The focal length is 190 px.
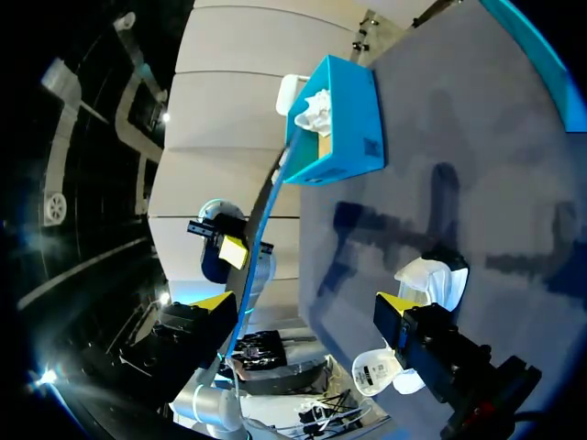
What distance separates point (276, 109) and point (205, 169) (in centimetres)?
89.8

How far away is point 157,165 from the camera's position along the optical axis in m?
4.165

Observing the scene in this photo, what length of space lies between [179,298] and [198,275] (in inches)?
15.17

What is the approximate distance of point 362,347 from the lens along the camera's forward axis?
1.501 feet

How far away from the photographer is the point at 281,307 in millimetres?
2039

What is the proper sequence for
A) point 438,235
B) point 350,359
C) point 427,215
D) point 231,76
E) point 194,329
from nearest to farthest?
point 194,329 < point 438,235 < point 427,215 < point 350,359 < point 231,76

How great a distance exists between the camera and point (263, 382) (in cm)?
198.8

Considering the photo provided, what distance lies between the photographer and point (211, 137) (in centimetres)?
158.1

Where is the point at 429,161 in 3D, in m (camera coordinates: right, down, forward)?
(0.226, -0.117, 0.288)

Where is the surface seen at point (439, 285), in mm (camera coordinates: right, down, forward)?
(182, 82, 209)

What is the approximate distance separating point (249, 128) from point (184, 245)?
1269 mm

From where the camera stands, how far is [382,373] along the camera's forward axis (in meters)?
0.222

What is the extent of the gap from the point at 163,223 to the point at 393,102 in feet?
5.753

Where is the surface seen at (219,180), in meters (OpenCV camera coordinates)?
(-0.778, -0.406, 1.574)

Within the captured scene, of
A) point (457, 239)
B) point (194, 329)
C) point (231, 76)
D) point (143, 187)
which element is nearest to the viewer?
point (194, 329)

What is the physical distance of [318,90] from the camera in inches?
19.50

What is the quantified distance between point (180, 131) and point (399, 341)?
6.895ft

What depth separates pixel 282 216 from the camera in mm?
1698

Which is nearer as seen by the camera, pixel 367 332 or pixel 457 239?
pixel 457 239

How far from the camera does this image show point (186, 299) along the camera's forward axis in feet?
5.567

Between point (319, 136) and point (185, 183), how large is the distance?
4.415ft

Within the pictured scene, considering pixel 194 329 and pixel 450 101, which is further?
pixel 450 101

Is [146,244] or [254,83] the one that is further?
[146,244]
